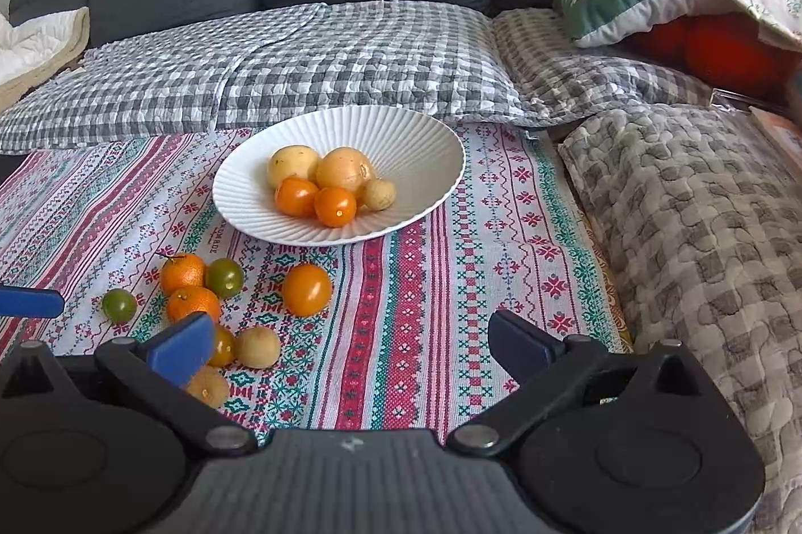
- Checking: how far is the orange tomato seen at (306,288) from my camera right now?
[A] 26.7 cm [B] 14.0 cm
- A
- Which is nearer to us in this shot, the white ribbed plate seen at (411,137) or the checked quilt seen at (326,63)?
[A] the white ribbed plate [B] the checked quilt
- A
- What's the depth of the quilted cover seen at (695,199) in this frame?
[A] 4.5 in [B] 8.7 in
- B
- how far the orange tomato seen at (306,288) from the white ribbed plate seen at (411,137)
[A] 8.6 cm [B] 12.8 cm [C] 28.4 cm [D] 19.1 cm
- D
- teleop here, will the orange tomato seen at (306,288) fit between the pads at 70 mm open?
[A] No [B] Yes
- B
